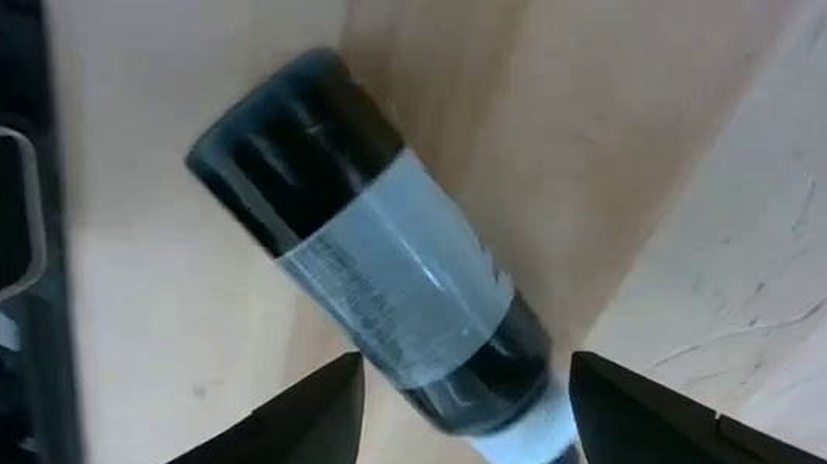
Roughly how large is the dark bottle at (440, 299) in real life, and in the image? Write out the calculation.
Real size ~ 9.1 cm
Endpoints: (247, 95), (570, 437)
Size in the image = sqrt((570 - 247)**2 + (437 - 95)**2) = 470 px
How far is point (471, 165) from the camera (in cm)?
10.8
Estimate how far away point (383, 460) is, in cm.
16.6
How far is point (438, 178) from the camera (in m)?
0.111
